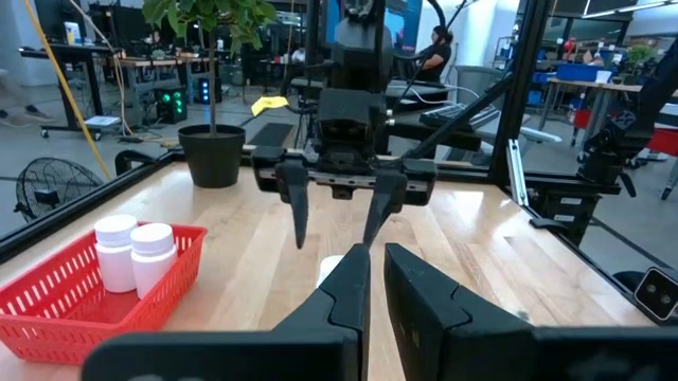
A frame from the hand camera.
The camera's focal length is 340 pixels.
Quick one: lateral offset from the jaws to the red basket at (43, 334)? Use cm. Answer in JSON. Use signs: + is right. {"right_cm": -22.6}
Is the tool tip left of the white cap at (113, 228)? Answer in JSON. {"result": false}
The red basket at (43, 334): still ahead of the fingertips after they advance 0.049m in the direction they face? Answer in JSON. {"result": true}
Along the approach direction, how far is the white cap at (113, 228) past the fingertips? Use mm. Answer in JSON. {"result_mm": 186}
